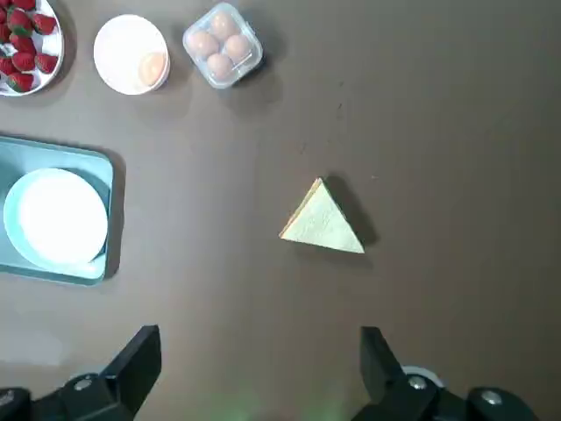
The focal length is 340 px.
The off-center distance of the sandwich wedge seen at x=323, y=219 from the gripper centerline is eight centimetres right.
